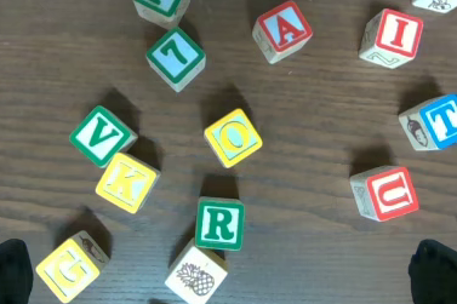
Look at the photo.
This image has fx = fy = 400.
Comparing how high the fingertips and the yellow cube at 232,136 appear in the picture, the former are lower.
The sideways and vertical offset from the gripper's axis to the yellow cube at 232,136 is 10 millimetres right and 49 millimetres down.
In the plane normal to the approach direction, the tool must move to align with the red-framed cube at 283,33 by 45 millimetres right and 10 millimetres up.
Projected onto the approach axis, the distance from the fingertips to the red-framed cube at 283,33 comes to 197 millimetres.
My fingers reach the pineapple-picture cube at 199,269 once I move 11 millimetres left, 121 millimetres down and 113 millimetres forward.
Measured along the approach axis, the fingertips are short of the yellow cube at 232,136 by 159 millimetres.
